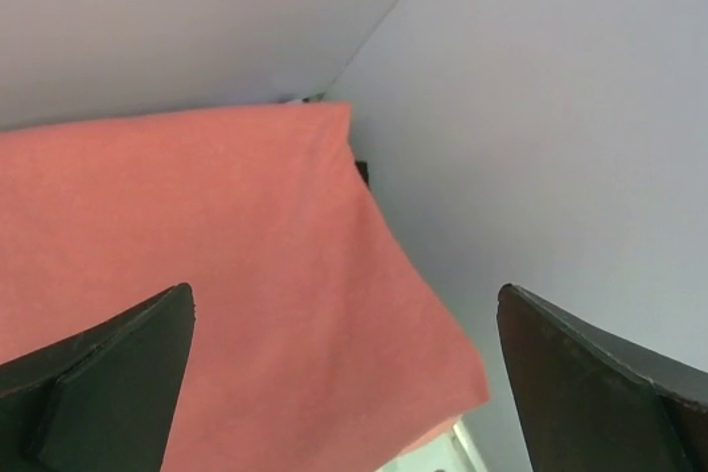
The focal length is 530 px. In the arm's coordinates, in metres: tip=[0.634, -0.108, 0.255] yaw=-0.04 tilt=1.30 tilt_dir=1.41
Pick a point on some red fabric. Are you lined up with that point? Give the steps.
Red fabric: at (328, 359)
Spot straight below the gripper: (227, 369)
Offset right in the picture ≈ 0.057 m
Offset up in the picture ≈ 0.009 m
Picture right, in the arm's axes = (cos(yaw), sin(yaw)) = (cos(-0.04), sin(-0.04)) = (0.999, -0.040)
Picture up, in the arm's axes = (-sin(yaw), cos(yaw)) = (0.040, 0.999)
Move = offset right * picture right + offset up * picture up = 0.057 * (0.999, -0.040) + 0.009 * (0.040, 0.999) = (0.057, 0.007) m
New position = tip + move = (0.634, -0.108) + (0.057, 0.007) = (0.691, -0.101) m
Length of the move = sqrt(0.057^2 + 0.007^2) = 0.057 m
Lined up (within 0.02 m)? 0.057 >= 0.02, so no
